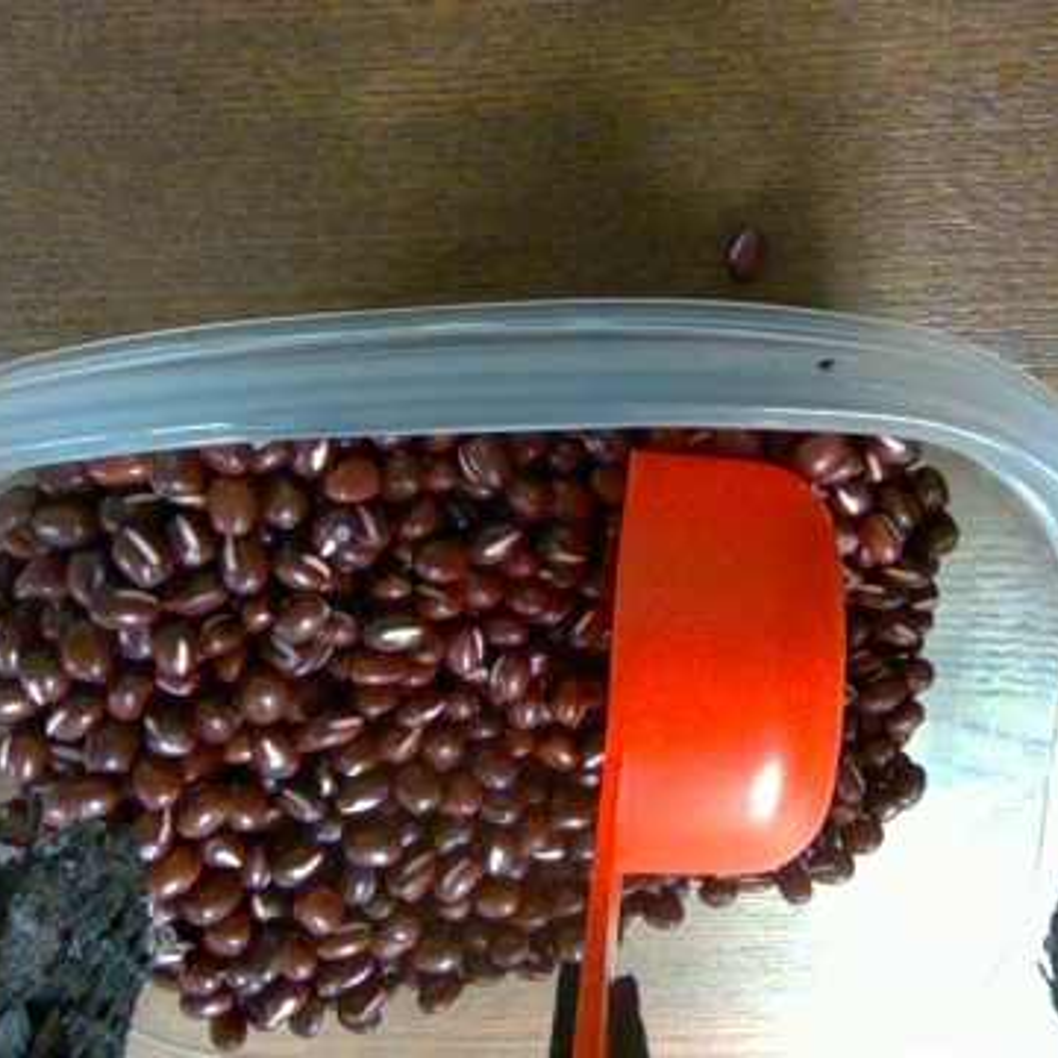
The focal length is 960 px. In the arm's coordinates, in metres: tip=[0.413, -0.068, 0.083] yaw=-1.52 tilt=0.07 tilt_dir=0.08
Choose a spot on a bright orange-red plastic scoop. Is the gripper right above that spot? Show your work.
Bright orange-red plastic scoop: at (709, 677)
Going straight down, the gripper lands at: (614, 758)
Error right in the image ≈ 0.010 m
Error up in the image ≈ 0.009 m
Image right, in the arm's axes = (cos(yaw), sin(yaw)) = (cos(-1.52), sin(-1.52)) = (0.051, -0.999)
Image up, in the arm's axes = (-sin(yaw), cos(yaw)) = (0.999, 0.051)
Move = error right × image right + error up × image up = 0.010 × (0.051, -0.999) + 0.009 × (0.999, 0.051) = (0.010, -0.010) m
Target = tip + move = (0.413, -0.068) + (0.010, -0.010) = (0.423, -0.078) m
Length of the move = √(0.010² + (-0.010)²) = 0.014 m
Lined up (within 0.02 m)? 0.014 < 0.02, so yes
